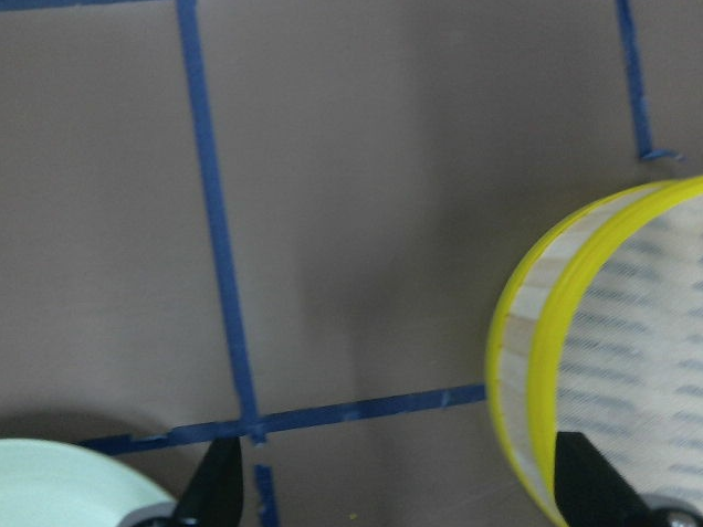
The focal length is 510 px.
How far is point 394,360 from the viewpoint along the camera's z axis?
0.282 m

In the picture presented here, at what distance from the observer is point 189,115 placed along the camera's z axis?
0.274 metres

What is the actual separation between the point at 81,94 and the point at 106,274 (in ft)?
0.314

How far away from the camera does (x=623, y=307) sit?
261 millimetres

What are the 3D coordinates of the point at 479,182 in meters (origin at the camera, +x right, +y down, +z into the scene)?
(0.071, -0.045, 0.286)

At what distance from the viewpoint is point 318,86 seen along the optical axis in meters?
0.279

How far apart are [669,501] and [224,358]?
0.241m

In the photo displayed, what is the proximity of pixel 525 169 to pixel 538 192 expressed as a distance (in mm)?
15

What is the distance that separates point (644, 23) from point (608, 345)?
18.7 centimetres

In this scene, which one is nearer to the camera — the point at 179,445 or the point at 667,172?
the point at 179,445

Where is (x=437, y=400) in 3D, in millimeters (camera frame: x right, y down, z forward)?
(47, 76, 283)

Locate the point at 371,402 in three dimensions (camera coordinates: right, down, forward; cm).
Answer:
(1.1, 7.6, 28.1)

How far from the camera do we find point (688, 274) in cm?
26.5

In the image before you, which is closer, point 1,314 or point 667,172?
point 1,314

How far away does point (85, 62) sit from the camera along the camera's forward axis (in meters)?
0.270

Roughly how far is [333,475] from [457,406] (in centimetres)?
7.8

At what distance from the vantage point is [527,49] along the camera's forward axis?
0.289 metres

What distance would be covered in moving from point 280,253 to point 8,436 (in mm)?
170

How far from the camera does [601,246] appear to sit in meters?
0.225

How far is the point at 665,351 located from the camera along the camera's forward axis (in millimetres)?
265
